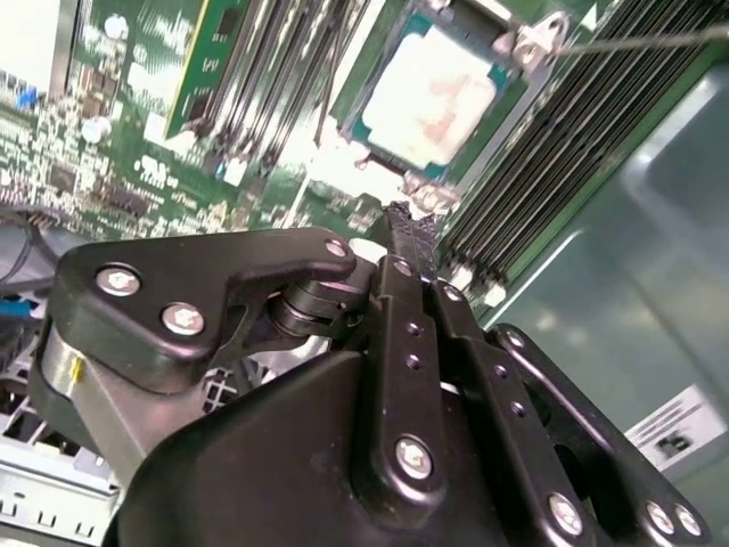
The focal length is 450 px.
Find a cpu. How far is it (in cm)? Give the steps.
Pixel: (437, 92)
Endpoints: (396, 154), (462, 46)
Apparent size = sqrt((462 - 396)**2 + (154 - 46)**2) = 127 px
Actual size ~ 4.8 cm
Distance = focal length * actual size / apparent size = 450 * 4.8 / 127 = 17.0 cm
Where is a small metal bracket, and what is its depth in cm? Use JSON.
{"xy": [529, 40], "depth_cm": 17.0}
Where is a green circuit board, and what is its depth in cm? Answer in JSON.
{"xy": [137, 171], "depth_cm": 21.0}
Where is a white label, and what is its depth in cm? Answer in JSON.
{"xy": [673, 422], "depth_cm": 13.4}
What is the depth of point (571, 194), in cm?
20.6
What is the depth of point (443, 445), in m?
0.068
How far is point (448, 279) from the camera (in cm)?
21.7
